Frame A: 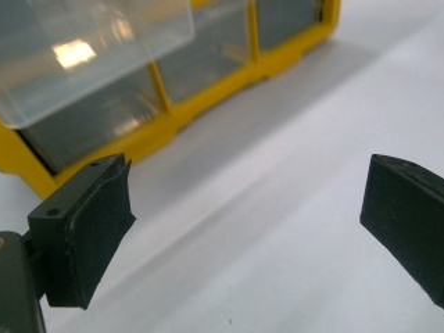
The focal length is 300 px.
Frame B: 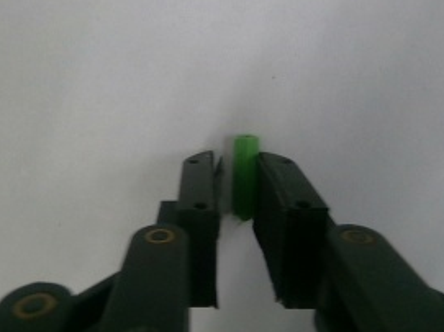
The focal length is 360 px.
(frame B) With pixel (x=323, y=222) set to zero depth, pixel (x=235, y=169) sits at 2.4cm.
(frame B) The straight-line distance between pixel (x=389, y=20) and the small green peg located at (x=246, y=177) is 6.0cm.
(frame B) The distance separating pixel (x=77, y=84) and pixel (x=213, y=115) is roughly 4.1cm.
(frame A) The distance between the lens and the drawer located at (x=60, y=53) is 13.7cm.
